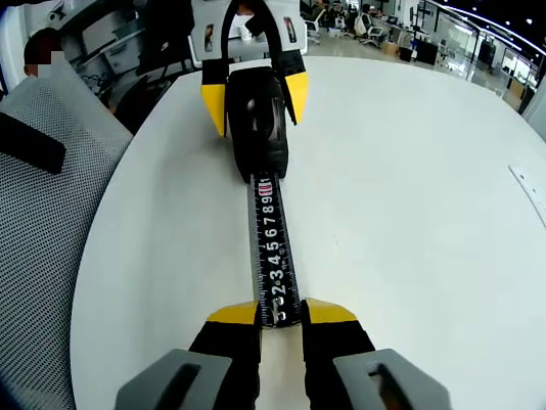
Operator: Jaw opening for the black tape measure seen at (271, 245)? Give it in centimetres. Format: JSON
Robot: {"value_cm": 2.4}
